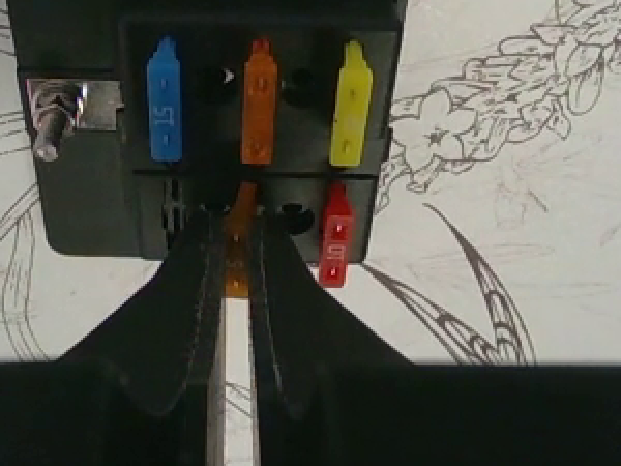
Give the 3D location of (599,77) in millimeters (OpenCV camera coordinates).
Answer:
(57, -31, 162)

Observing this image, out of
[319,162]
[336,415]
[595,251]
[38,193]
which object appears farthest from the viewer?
[595,251]

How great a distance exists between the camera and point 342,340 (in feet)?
0.29

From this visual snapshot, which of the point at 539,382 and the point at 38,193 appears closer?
the point at 539,382

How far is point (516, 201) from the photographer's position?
184 millimetres

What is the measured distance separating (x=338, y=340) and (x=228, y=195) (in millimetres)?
69

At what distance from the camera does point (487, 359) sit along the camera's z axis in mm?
226

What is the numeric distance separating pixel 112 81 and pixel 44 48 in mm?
14

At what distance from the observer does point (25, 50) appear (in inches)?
5.69

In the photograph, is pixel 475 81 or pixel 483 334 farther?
pixel 483 334

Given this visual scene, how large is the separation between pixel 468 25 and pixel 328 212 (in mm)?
44

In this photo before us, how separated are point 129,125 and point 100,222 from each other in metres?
0.04

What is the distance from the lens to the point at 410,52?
0.15m

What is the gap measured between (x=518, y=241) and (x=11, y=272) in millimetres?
120

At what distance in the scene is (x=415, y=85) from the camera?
161 mm

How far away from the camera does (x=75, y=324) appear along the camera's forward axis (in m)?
0.21

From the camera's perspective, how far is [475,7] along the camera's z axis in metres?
0.15

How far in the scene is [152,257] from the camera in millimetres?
166

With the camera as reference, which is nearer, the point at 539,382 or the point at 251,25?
the point at 539,382

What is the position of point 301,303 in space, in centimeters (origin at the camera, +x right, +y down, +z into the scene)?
(-0.1, 0.8, 10.1)

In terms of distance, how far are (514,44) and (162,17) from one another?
69 mm

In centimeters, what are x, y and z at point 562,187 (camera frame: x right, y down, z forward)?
(5.5, -1.0, 18.2)

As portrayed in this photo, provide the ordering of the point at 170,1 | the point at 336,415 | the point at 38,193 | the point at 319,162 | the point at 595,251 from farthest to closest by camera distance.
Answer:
the point at 595,251, the point at 38,193, the point at 319,162, the point at 170,1, the point at 336,415
